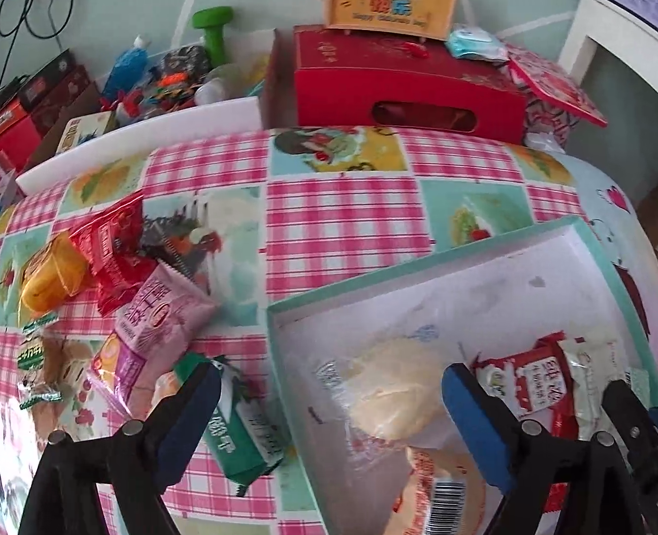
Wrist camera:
The range from the camera to the surface at column 550, row 387 is 6 inches.
Out of the surface at column 262, row 348 and the surface at column 451, row 74, closest to the camera is the surface at column 262, row 348.
In the comparison between the surface at column 379, row 402 and the surface at column 347, row 337, the closer to the camera is the surface at column 379, row 402.
The surface at column 230, row 515 sits 5 inches from the camera.
From where the picture was taken, the surface at column 182, row 412 is about 3 inches away.
